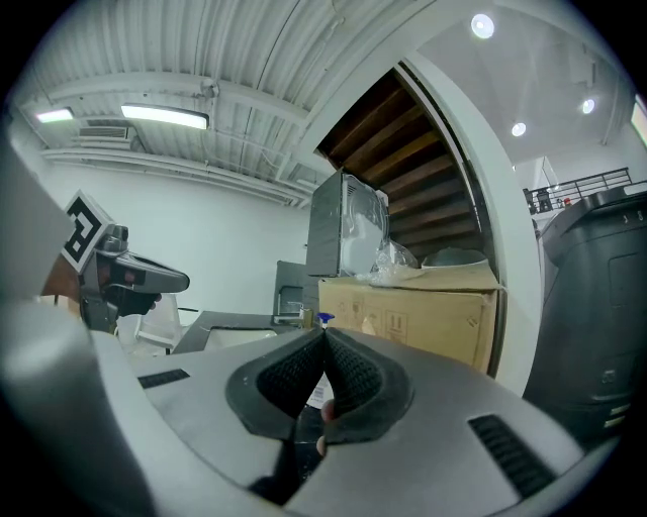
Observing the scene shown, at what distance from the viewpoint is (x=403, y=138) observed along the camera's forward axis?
49.26 inches

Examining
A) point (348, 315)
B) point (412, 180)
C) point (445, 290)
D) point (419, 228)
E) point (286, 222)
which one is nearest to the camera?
point (445, 290)

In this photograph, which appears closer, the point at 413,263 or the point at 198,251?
the point at 413,263

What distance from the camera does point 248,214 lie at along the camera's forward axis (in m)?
2.564

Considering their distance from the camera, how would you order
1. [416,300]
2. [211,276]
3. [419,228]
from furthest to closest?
[211,276], [419,228], [416,300]

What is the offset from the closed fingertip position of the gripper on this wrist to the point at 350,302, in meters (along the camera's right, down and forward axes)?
(0.079, 0.078, 0.304)

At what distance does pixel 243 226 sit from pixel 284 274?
1.121 meters

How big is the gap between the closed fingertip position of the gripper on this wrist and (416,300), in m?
0.231

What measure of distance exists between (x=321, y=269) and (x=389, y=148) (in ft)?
4.967

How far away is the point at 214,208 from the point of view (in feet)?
7.430

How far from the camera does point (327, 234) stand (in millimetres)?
1153

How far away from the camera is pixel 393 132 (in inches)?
47.59

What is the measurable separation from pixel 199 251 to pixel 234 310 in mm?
1110

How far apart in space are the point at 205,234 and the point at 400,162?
9.721 feet

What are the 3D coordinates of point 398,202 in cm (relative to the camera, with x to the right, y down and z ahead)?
(99.1, -70.4, 186.0)

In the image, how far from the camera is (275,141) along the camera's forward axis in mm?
1836

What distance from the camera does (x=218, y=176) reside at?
2.023 m

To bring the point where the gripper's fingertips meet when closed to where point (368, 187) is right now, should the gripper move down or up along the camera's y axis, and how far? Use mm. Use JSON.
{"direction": "up", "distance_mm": 644}

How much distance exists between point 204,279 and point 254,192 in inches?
67.69

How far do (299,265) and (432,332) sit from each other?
2618 millimetres

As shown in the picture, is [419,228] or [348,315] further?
[419,228]

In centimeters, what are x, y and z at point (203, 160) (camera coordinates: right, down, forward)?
(-214.2, -169.5, 203.4)

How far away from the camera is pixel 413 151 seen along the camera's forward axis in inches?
48.47

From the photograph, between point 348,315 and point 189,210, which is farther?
point 189,210

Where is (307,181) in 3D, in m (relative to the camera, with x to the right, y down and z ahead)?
(-0.279, -1.254, 2.430)

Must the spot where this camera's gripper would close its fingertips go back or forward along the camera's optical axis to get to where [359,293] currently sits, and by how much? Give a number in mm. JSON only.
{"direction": "forward", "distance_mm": 275}

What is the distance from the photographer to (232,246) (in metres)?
2.356
